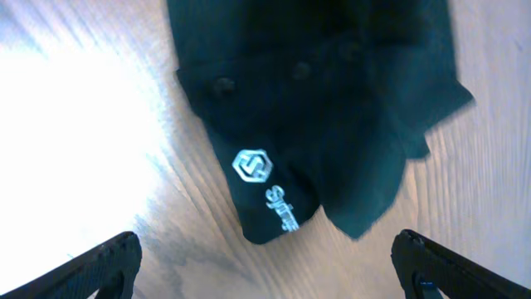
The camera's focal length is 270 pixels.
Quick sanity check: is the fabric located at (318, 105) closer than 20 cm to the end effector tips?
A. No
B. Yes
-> B.
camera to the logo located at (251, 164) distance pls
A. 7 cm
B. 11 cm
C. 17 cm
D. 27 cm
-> C.
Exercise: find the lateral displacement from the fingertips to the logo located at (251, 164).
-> Left: 1 cm.
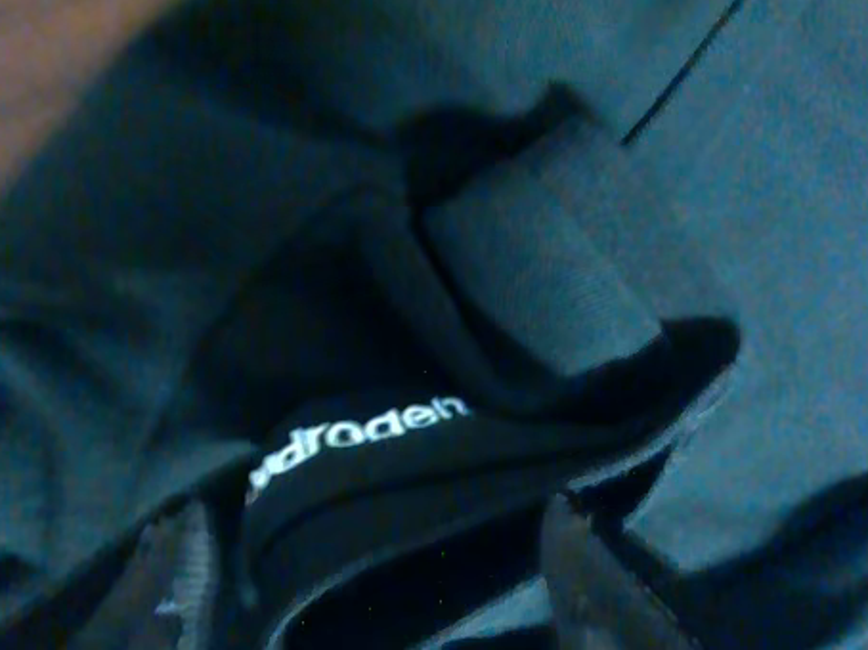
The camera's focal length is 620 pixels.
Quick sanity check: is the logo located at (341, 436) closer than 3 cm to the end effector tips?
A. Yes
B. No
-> A.
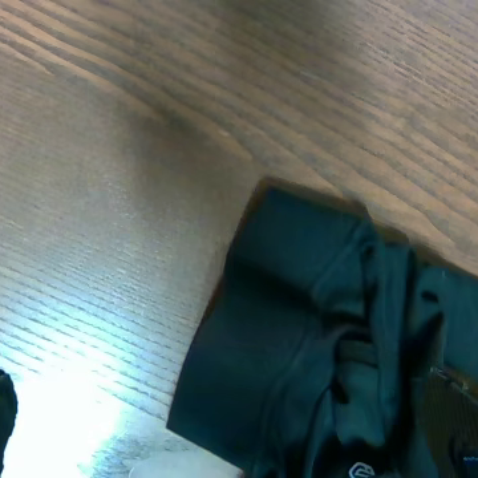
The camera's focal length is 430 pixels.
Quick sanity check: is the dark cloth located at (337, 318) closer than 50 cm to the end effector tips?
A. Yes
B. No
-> A.
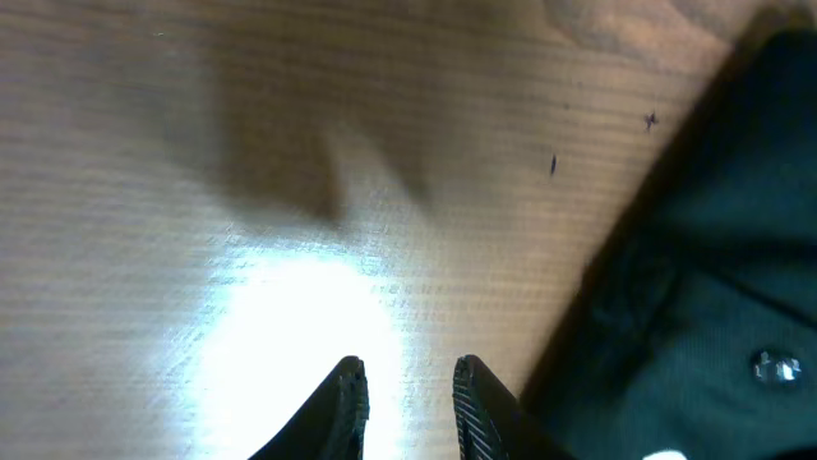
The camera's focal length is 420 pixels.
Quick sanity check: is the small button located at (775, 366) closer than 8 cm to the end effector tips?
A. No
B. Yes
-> A.
